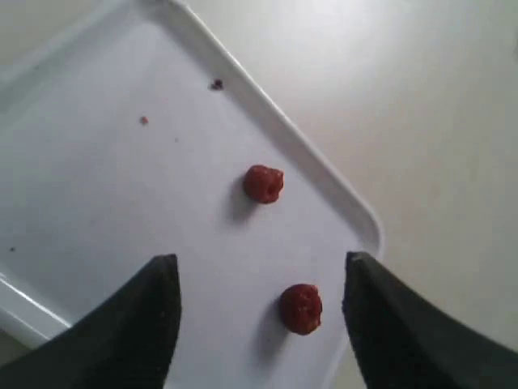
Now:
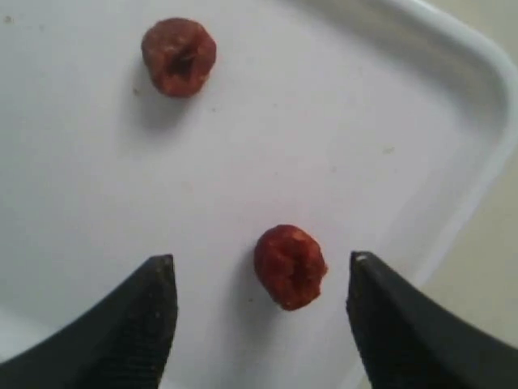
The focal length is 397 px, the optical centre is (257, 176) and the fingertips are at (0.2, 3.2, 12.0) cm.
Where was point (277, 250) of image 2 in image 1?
[302, 294]
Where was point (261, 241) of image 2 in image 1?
[287, 292]
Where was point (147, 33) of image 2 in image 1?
[257, 168]
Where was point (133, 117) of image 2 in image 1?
[226, 210]
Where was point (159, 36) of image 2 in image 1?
[266, 172]
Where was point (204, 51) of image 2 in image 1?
[280, 184]
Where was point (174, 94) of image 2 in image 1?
[264, 201]
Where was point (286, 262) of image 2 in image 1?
[308, 301]
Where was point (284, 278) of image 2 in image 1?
[307, 311]
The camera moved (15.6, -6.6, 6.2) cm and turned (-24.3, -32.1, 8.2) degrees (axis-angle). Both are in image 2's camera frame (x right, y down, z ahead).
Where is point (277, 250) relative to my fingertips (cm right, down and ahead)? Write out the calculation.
In image 1: (302, 294)
Lens distortion: small
Without the rotation = (302, 294) rotated by (24.3, 32.1, -8.2) degrees = (578, 97)
Shift in x = 578 − 277 = 301 px
Pixels from centre = 578 − 257 = 321 px
Depth = (focal length × move right − pixels from centre × move ahead) ÷ shift = (397 × 15.6 − 321 × 6.2) ÷ 301 = (6193.2 − 1990.2) ÷ 301 = 4203 ÷ 301 = 14.0 cm
Right of the camera = (x − centre x) × depth ÷ focal length = (277 − 257) × 14.0 ÷ 397 = 0.7 cm
Down from the camera = (y − centre y) × depth ÷ focal length = (250 − 176) × 14.0 ÷ 397 = 2.6 cm
From the fingertips = (right, down, depth) − fingertips = (0.7, 2.6, 14.0) − (0.2, 3.2, 12.0) = (0.5, -0.6, 2.0) cm
Between the fingers? no
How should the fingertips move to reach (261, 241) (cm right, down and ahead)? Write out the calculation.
In image 1: (287, 292)
Lens distortion: small
Without the rotation = (287, 292) rotated by (24.3, 32.1, -8.2) degrees = (555, 97)
Shift in x = 555 − 261 = 294 px
Pixels from centre = 555 − 257 = 298 px
Depth = (focal length × move right − pixels from centre × move ahead) ÷ shift = (397 × 15.6 − 298 × 6.2) ÷ 294 = (6193.2 − 1847.6) ÷ 294 = 4345.6 ÷ 294 = 14.8 cm
Right of the camera = (x − centre x) × depth ÷ focal length = (261 − 257) × 14.8 ÷ 397 = 0.1 cm
Down from the camera = (y − centre y) × depth ÷ focal length = (241 − 176) × 14.8 ÷ 397 = 2.4 cm
From the fingertips = (right, down, depth) − fingertips = (0.1, 2.4, 14.8) − (0.2, 3.2, 12.0) = (-0.1, -0.8, 2.8) cm
Between the fingers? no
